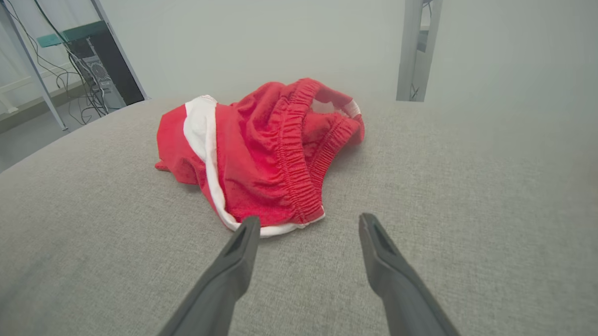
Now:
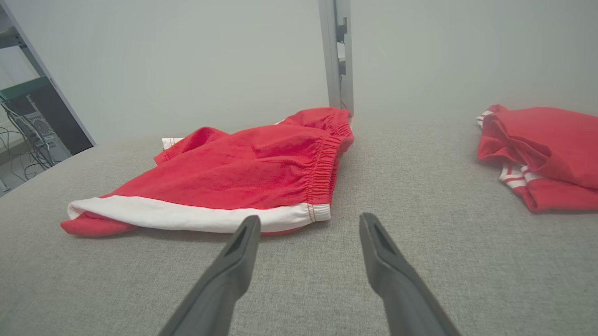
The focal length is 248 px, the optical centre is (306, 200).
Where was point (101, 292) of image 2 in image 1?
[125, 292]
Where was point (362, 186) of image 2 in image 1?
[459, 217]
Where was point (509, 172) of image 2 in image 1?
out of view
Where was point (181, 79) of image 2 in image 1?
[237, 37]
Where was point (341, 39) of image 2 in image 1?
[428, 3]
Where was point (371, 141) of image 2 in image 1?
[466, 148]
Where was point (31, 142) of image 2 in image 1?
[89, 85]
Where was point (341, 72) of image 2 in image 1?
[420, 48]
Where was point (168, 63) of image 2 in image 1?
[225, 18]
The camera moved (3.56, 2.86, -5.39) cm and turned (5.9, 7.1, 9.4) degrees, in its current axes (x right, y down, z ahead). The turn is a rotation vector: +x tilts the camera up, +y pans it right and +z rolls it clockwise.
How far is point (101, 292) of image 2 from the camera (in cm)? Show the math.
Match in image 1: (125, 292)
Lens distortion: small
With the camera's turn undone = (125, 292) rotated by (-5.9, -7.1, -9.4) degrees = (84, 371)
Disparity in y = 371 - 292 = 79 px
Pixels from centre = 371 - 200 = 171 px
Depth = (focal length × move down - pixels from centre × move ahead) / disparity = (248 × 2.86 - 171 × (-5.39)) / 79 = (709.28 - (-921.69)) / 79 = 1630.97 / 79 = 20.6 cm
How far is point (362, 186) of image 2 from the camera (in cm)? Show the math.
Match in image 1: (459, 217)
Lens distortion: small
With the camera's turn undone = (459, 217) rotated by (-5.9, -7.1, -9.4) degrees = (423, 219)
Disparity in x = 423 - 362 = 61 px
Pixels from centre = 423 - 306 = 117 px
Depth = (focal length × move right - pixels from centre × move ahead) / disparity = (248 × 3.56 - 117 × (-5.39)) / 61 = (882.88 - (-630.63)) / 61 = 1513.51 / 61 = 24.8 cm
